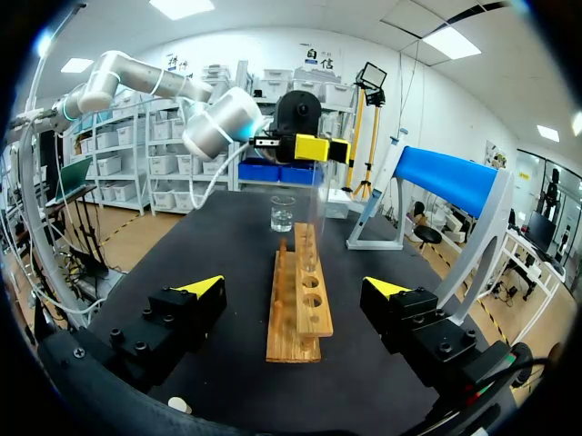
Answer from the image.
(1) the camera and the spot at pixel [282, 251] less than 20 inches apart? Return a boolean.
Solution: true
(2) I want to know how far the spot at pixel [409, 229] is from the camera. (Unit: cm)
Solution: Looks like 212.6 centimeters.
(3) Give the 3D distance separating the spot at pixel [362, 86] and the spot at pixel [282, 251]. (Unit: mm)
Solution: 1802 millimeters or so.
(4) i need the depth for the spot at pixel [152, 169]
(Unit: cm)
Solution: It's 180.9 centimeters away.
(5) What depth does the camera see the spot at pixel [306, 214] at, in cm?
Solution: I'd say 63.8 centimeters.
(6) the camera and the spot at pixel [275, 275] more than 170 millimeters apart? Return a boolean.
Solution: true
